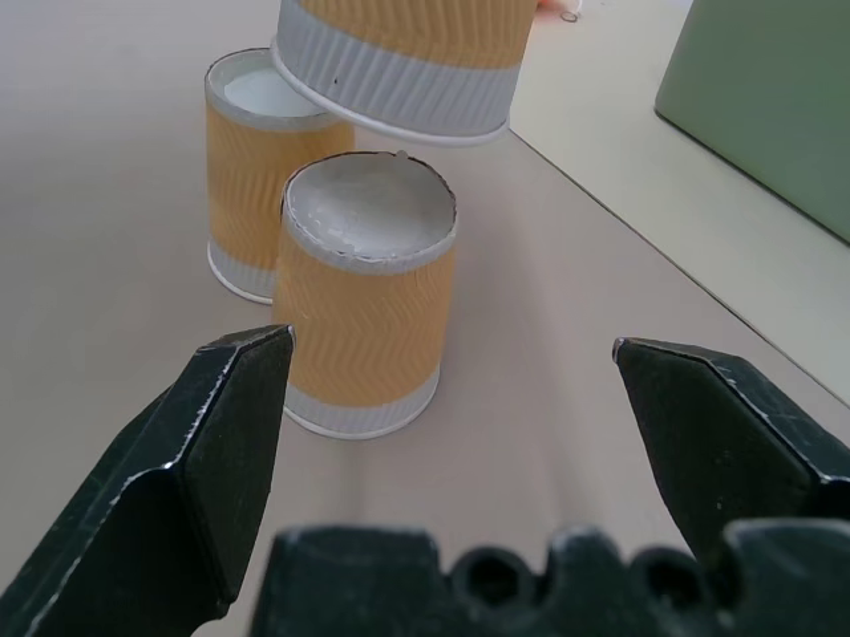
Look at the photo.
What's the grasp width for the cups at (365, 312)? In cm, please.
5.8 centimeters
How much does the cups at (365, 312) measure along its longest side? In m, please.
0.103 meters
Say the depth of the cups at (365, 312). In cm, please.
15.8 centimeters
